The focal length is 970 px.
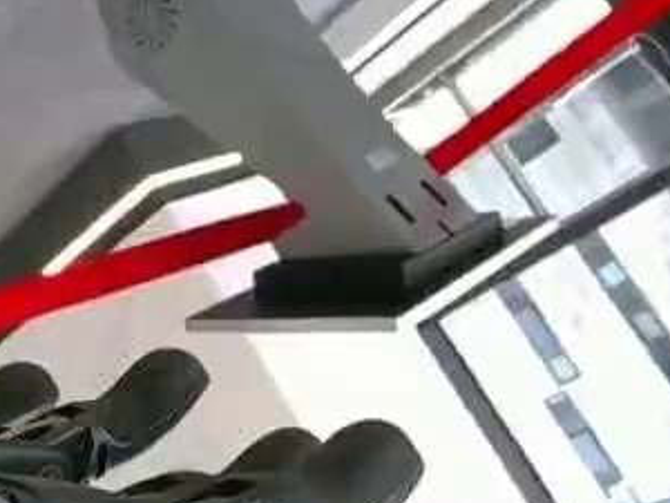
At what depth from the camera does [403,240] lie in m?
1.22

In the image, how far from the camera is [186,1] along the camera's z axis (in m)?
1.29

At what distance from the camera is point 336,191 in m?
1.25

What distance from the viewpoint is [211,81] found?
130.0 centimetres

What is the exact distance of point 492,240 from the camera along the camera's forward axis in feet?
4.38

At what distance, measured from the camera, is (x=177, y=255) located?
3.956ft

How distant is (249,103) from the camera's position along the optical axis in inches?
50.28
